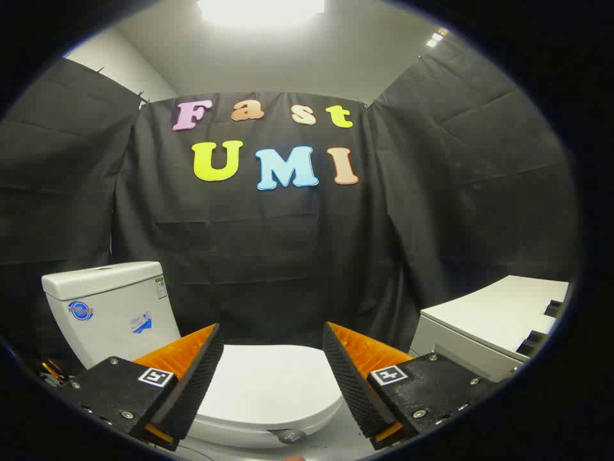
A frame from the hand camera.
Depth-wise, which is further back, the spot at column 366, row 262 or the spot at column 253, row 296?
the spot at column 366, row 262

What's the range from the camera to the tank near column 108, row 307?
26.0 cm

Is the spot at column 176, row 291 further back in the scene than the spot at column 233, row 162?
no

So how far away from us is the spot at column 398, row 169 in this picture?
121.5 cm

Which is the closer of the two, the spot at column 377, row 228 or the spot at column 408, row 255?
the spot at column 408, row 255

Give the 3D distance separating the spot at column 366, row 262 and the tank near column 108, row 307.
134.1 cm

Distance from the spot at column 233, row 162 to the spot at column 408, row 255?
123.0 cm

